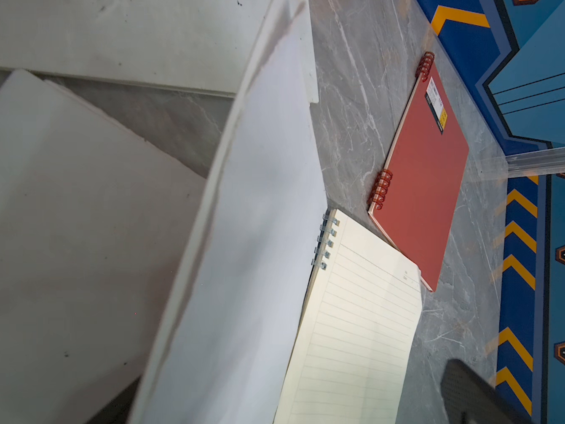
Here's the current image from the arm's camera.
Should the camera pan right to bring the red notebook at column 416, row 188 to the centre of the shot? Yes
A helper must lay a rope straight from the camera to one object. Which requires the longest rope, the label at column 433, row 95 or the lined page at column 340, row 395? The label
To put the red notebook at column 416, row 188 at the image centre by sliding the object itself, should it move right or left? Left
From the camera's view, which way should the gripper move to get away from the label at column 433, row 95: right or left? Left
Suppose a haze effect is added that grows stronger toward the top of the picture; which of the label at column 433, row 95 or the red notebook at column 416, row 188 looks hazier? The label
